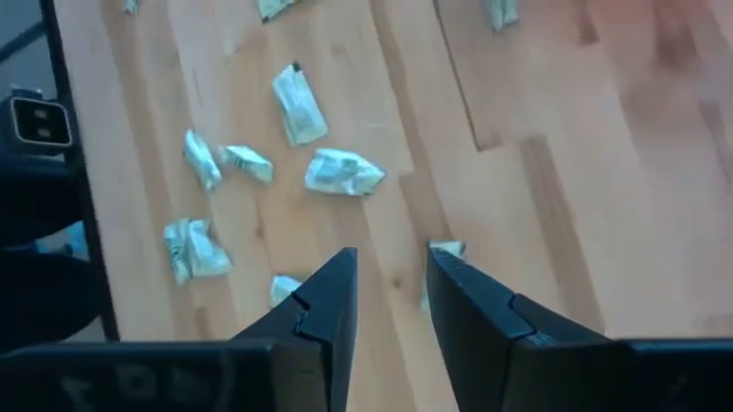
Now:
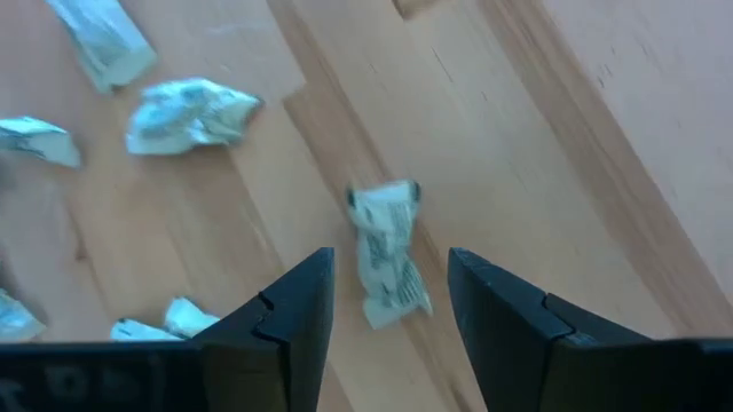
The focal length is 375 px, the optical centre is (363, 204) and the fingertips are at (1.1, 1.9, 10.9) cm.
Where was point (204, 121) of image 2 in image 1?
[354, 181]
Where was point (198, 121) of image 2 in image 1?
[350, 181]
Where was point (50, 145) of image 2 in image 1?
[260, 170]
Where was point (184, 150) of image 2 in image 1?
[337, 193]
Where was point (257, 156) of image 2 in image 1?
[377, 205]
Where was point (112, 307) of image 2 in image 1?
[274, 266]
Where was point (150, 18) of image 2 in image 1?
[330, 109]
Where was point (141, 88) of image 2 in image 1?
[316, 148]
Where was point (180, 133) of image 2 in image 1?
[339, 184]
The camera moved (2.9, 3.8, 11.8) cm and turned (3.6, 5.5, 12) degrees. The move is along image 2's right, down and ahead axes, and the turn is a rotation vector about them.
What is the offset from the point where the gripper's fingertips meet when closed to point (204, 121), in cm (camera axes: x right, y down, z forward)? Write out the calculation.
Same point in image 1: (354, 181)
Lens distortion: small
With the camera's turn undone = (354, 181) rotated by (-3.6, -5.5, -12) degrees = (316, 211)
Disparity in x = 316 - 204 = 112 px
Pixels from centre = 316 - 363 = -47 px
Depth = (focal length × move right - pixels from centre × move ahead) / disparity = (375 × 2.9 - (-47) × 11.8) / 112 = (1087.5 - (-554.6)) / 112 = 1642.1 / 112 = 14.7 cm
Right of the camera = (x - centre x) × depth / focal length = (204 - 363) × 14.7 / 375 = -6.2 cm
Down from the camera = (y - centre y) × depth / focal length = (121 - 204) × 14.7 / 375 = -3.3 cm
From the fingertips = (right, down, depth) - fingertips = (-6.2, -3.3, 14.7) - (1.1, 1.9, 10.9) = (-7.3, -5.2, 3.8) cm
Would the fingertips close on that exact spot? no
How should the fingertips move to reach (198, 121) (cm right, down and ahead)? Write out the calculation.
Same point in image 1: (350, 181)
Lens distortion: small
With the camera's turn undone = (350, 181) rotated by (-3.6, -5.5, -12) degrees = (312, 211)
Disparity in x = 312 - 198 = 114 px
Pixels from centre = 312 - 363 = -51 px
Depth = (focal length × move right - pixels from centre × move ahead) / disparity = (375 × 2.9 - (-51) × 11.8) / 114 = (1087.5 - (-601.8)) / 114 = 1689.3 / 114 = 14.8 cm
Right of the camera = (x - centre x) × depth / focal length = (198 - 363) × 14.8 / 375 = -6.5 cm
Down from the camera = (y - centre y) × depth / focal length = (121 - 204) × 14.8 / 375 = -3.3 cm
From the fingertips = (right, down, depth) - fingertips = (-6.5, -3.3, 14.8) - (1.1, 1.9, 10.9) = (-7.6, -5.2, 3.9) cm
Would the fingertips close on that exact spot? no
